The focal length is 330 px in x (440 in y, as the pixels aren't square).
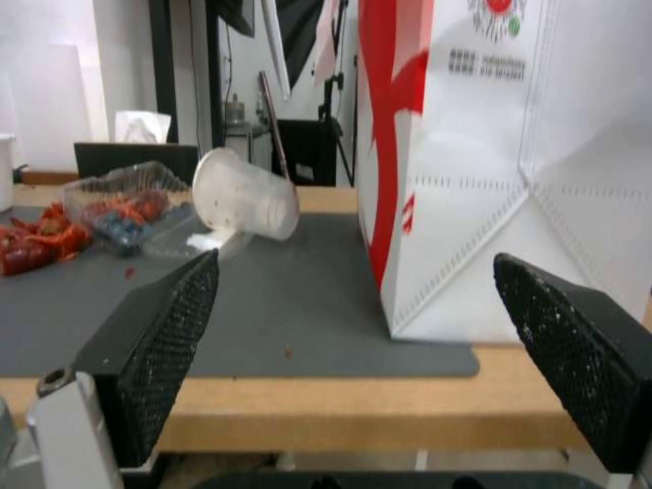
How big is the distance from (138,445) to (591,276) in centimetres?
30.5

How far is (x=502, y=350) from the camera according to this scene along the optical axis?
258 mm

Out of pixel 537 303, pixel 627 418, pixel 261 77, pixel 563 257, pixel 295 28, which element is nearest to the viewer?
pixel 627 418

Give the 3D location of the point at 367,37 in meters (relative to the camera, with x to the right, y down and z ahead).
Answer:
(0.040, -0.155, 0.328)

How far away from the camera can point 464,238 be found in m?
0.245

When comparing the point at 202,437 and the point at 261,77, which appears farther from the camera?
the point at 261,77

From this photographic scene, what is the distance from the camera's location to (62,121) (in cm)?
75.5

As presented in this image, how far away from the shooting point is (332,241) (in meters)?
0.474

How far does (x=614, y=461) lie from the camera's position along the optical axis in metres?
0.071

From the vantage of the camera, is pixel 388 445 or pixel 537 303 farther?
pixel 388 445

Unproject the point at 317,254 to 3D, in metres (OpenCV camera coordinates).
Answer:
(-0.012, 0.011, 0.430)

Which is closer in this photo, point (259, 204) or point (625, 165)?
point (625, 165)

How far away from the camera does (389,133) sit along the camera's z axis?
26.9 cm

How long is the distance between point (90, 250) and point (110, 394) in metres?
0.432

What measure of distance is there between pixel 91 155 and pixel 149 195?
0.952ft

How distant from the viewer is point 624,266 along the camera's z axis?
0.810ft

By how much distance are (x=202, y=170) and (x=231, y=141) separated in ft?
4.793

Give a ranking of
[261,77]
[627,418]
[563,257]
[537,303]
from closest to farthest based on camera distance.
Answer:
[627,418] < [537,303] < [563,257] < [261,77]

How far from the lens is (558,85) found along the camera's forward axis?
228 mm

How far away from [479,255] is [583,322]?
0.574 ft

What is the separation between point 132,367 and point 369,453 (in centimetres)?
16.7

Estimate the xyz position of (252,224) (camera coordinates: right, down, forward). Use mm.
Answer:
(-98, -19, 436)

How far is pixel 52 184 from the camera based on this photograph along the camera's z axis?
769 millimetres
